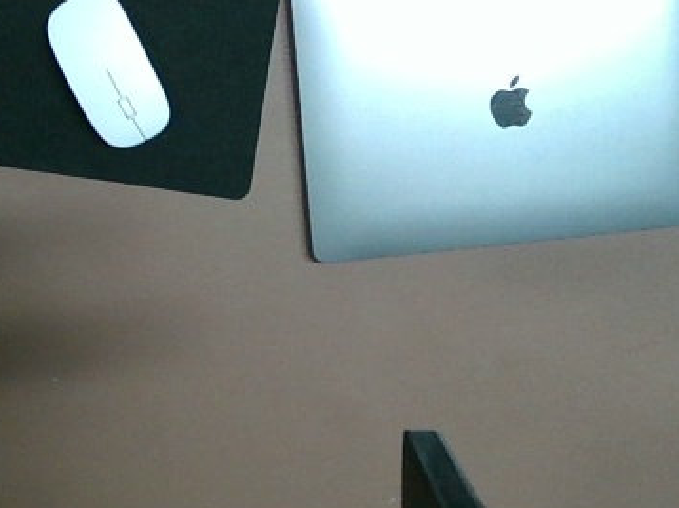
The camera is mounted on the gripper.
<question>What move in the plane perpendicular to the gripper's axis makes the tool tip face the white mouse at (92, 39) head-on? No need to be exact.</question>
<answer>89 millimeters to the left and 123 millimeters up</answer>
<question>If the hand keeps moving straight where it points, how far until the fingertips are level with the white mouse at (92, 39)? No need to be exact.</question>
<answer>353 millimeters</answer>
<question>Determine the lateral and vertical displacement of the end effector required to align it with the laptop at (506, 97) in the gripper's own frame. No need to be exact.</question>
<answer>206 millimeters to the right and 83 millimeters up</answer>
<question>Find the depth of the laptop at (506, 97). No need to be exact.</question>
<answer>534 millimeters</answer>
